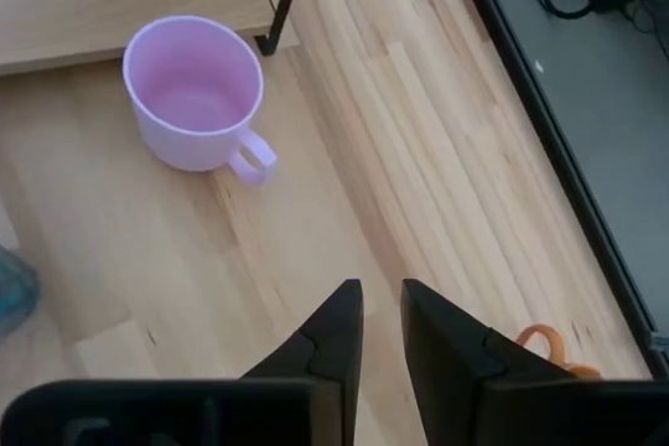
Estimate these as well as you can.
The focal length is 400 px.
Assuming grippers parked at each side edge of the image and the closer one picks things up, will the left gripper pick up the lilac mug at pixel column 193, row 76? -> yes
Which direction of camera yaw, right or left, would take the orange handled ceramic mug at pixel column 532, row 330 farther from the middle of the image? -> left
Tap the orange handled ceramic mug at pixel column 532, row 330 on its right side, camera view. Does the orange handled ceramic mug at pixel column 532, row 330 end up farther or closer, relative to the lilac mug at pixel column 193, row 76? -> closer
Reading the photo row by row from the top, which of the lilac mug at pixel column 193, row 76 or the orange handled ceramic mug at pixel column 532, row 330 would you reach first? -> the lilac mug
